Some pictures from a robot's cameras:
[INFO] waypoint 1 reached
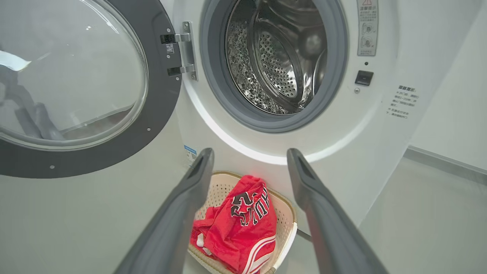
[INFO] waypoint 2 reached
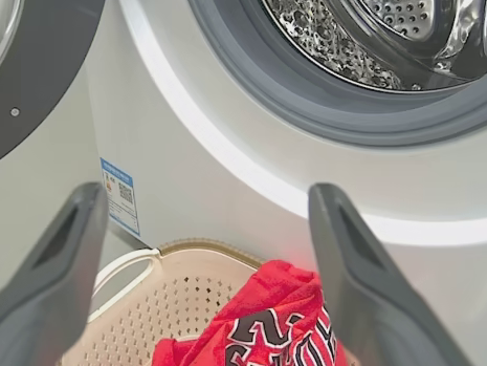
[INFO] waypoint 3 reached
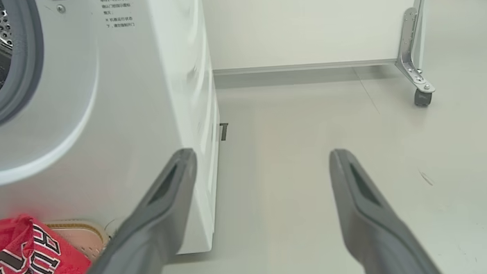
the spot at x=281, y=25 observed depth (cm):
95.1
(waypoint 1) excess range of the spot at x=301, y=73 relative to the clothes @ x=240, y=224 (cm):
21.5
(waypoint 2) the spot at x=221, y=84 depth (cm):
47.7
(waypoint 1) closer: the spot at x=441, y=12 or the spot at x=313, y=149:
spot at x=441, y=12
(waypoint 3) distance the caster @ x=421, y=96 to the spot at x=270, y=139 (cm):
44.0
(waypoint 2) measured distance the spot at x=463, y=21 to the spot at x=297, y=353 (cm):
46.8
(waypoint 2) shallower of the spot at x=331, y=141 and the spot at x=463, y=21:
spot at x=331, y=141
